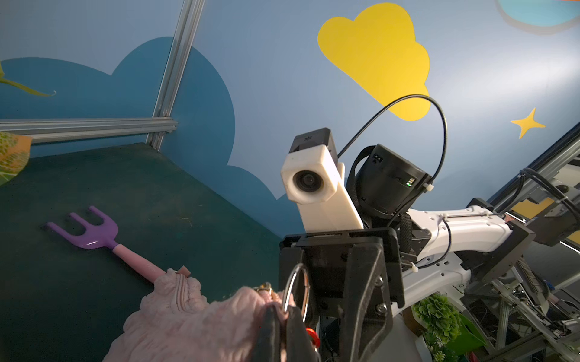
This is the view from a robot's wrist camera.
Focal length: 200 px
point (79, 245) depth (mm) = 329
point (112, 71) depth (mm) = 465
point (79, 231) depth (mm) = 354
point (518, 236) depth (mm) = 341
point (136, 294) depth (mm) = 338
